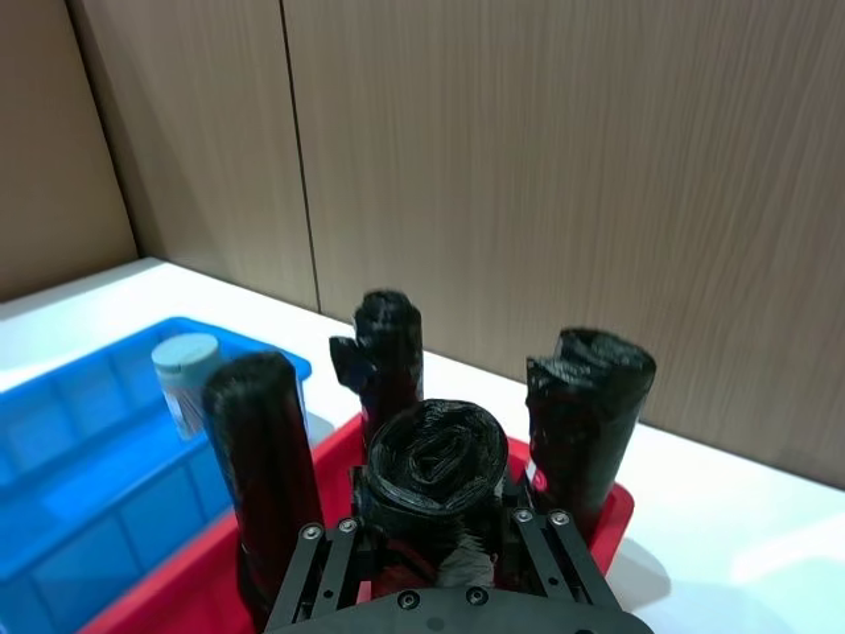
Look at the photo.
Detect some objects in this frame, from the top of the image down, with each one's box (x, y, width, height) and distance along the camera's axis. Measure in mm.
blue plastic basket: [0, 318, 275, 316], 394 mm
red plastic basket: [82, 417, 552, 217], 256 mm

